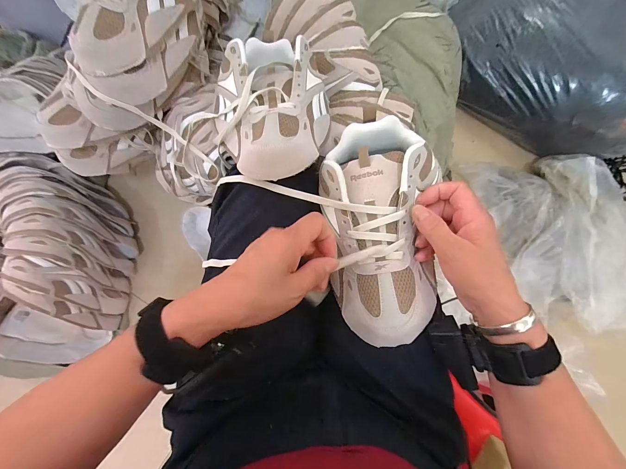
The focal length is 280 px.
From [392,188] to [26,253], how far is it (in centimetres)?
67.0

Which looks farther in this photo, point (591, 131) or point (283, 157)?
point (591, 131)

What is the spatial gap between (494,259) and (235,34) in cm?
64.2

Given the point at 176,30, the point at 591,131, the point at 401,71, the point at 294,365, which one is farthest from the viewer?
the point at 591,131

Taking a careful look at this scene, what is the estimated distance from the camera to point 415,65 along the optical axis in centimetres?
52.2

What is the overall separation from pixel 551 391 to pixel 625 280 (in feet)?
2.048

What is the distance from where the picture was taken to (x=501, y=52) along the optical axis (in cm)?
61.5

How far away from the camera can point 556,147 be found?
2.128 feet

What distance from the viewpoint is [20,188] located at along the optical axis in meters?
0.536

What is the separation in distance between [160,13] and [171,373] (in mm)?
431

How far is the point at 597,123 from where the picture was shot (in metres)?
0.590

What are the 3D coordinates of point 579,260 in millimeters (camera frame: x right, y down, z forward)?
(573, 55, 604)

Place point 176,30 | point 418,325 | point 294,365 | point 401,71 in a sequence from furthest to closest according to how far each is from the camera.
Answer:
point 401,71 → point 176,30 → point 294,365 → point 418,325

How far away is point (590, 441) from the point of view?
223 mm

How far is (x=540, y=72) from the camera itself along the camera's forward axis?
1.974 ft

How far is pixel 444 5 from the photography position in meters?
0.592

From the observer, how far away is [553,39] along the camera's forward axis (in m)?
0.590

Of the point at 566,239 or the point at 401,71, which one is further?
the point at 566,239

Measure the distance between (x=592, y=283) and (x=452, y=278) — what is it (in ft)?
1.925

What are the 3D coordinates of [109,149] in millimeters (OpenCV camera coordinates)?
(-347, -146, 481)

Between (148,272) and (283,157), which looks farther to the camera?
(148,272)

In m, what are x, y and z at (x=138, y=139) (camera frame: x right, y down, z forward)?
(-0.302, -0.165, 0.488)

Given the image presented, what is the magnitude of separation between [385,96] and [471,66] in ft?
1.269
